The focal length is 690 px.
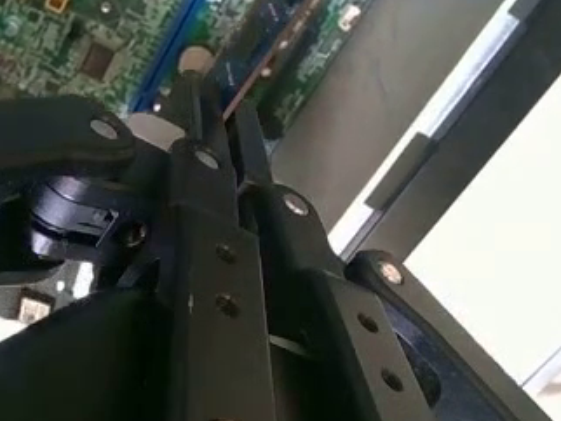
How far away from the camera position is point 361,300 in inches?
3.88

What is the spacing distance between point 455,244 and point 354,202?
245 mm

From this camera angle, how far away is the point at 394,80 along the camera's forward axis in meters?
0.308

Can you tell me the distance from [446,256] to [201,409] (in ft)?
1.401

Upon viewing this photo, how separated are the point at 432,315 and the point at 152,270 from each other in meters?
0.045

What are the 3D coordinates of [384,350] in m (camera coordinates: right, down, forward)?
(0.012, 0.017, 0.090)

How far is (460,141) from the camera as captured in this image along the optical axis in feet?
0.751

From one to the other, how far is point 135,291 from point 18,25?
295 mm

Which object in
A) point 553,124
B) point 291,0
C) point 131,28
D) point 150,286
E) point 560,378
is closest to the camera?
point 150,286

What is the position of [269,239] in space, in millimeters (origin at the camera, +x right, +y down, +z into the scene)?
(-2, 5, 115)

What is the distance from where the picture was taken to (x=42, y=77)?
35.8 centimetres

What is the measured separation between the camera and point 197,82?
0.499ft

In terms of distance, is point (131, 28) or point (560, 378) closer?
point (131, 28)

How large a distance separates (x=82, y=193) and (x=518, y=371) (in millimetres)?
503

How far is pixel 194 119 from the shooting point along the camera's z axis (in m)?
0.138

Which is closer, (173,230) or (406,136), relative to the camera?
(173,230)

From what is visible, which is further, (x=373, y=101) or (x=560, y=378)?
(x=560, y=378)

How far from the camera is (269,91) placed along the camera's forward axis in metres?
0.374

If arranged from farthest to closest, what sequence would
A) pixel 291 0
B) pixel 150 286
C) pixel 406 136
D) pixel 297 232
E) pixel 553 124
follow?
pixel 553 124, pixel 406 136, pixel 291 0, pixel 297 232, pixel 150 286

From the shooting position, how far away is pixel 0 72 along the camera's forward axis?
352 mm

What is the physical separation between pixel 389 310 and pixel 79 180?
0.052 metres

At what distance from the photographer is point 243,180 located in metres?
0.132

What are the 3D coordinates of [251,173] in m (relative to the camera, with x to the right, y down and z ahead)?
(-0.006, -0.007, 0.134)
